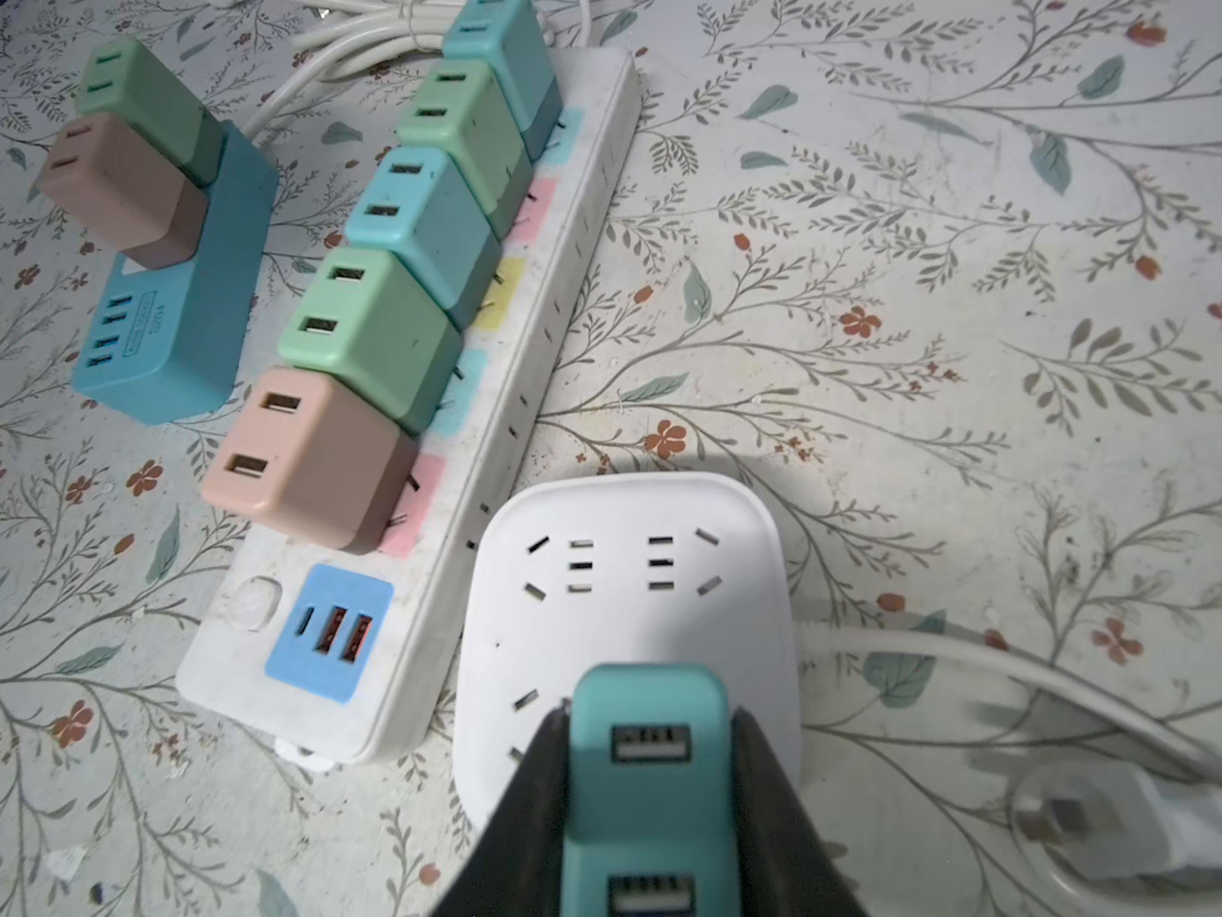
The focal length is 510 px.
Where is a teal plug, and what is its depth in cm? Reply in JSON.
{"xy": [651, 857], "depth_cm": 7.5}
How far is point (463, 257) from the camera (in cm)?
18.9
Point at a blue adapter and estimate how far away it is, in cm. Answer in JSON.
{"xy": [162, 345], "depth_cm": 22.6}
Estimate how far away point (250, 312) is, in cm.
27.0
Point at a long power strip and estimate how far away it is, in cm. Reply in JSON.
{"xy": [473, 444], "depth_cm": 18.0}
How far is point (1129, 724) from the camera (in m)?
0.145
